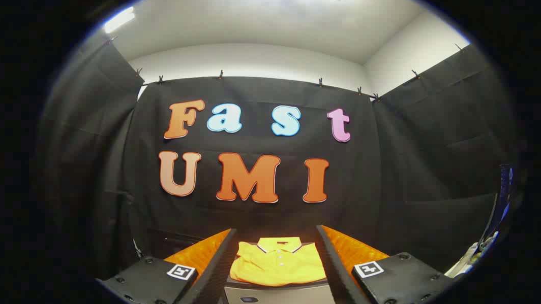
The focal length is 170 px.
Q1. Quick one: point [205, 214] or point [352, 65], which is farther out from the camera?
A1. point [352, 65]

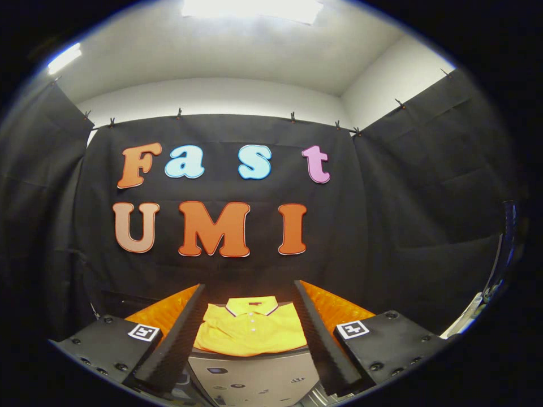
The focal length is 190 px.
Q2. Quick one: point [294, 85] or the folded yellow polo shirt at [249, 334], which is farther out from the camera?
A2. point [294, 85]

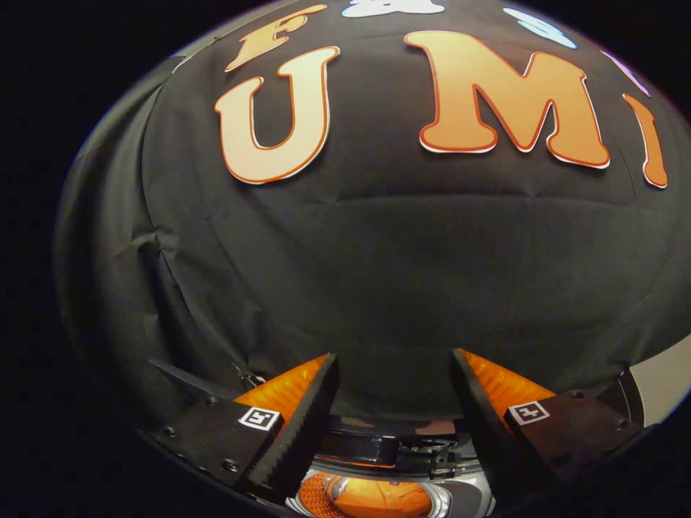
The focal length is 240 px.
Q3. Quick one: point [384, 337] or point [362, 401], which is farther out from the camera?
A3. point [362, 401]

